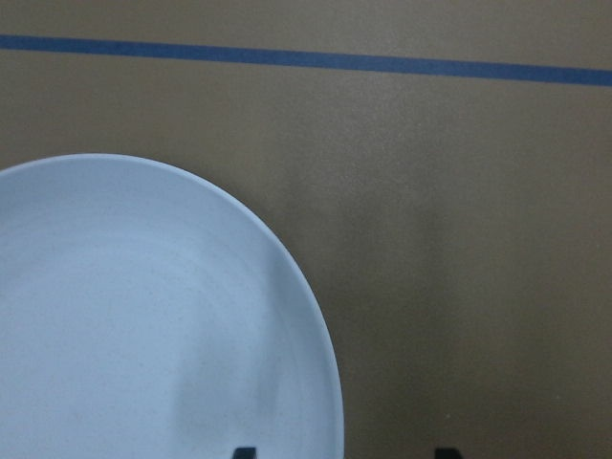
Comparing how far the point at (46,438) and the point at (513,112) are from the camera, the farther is the point at (513,112).
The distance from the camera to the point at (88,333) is 8 inches.
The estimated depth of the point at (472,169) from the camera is 9 inches.
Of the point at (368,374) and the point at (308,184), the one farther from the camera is the point at (308,184).
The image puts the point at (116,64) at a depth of 10 inches.
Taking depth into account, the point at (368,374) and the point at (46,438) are 6 inches apart.
